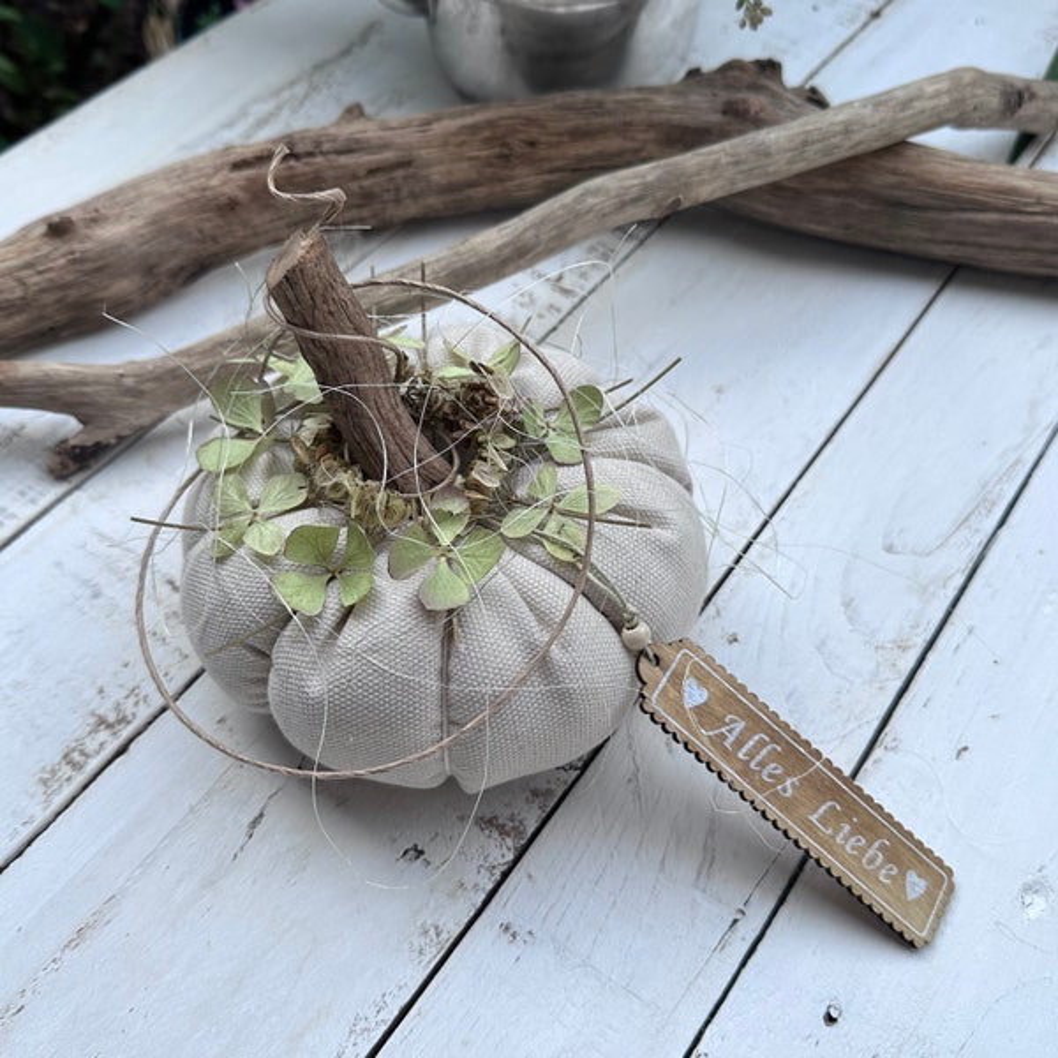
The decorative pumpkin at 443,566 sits 48 centimetres from the camera.
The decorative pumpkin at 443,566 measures 14 centimetres across.
